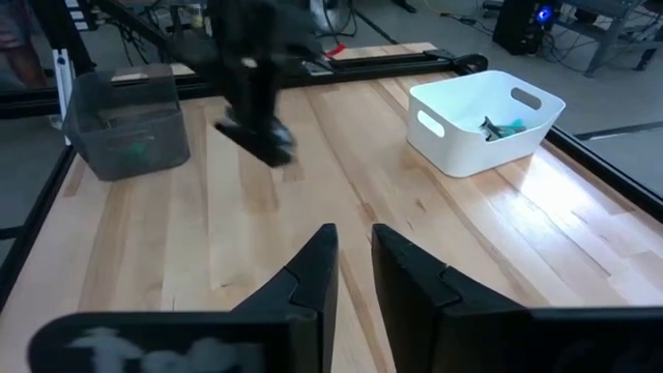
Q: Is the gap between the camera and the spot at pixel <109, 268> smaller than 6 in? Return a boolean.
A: false
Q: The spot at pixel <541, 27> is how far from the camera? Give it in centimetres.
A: 313.0 cm
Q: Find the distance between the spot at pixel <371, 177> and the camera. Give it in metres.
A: 0.472 m
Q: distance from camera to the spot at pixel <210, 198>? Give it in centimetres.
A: 43.3 cm
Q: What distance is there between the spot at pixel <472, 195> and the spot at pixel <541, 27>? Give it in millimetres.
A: 3549 mm
